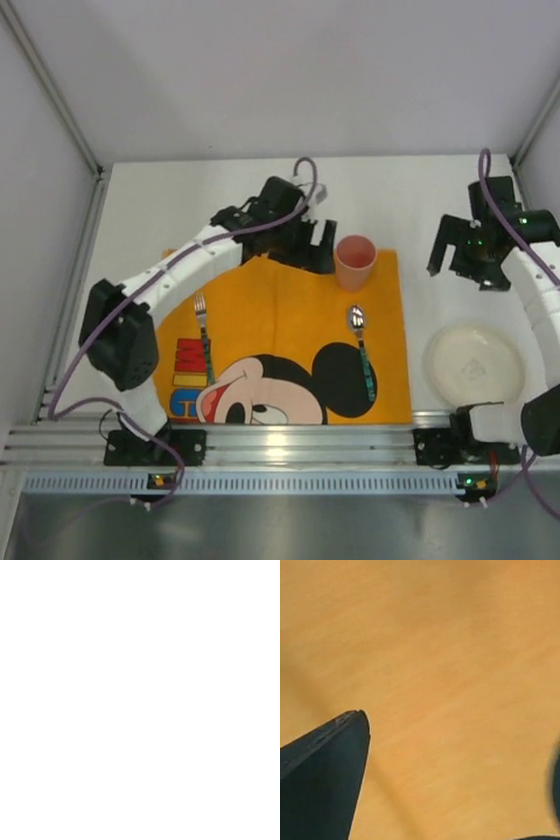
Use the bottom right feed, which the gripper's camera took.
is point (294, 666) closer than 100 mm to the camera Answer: No.
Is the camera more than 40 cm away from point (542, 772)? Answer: No.
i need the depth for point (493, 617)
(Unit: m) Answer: Roughly 0.288 m from the viewpoint.
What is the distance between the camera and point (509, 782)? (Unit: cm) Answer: Estimated at 32.3 cm.
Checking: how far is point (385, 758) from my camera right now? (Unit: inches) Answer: Roughly 11.9 in from the viewpoint.
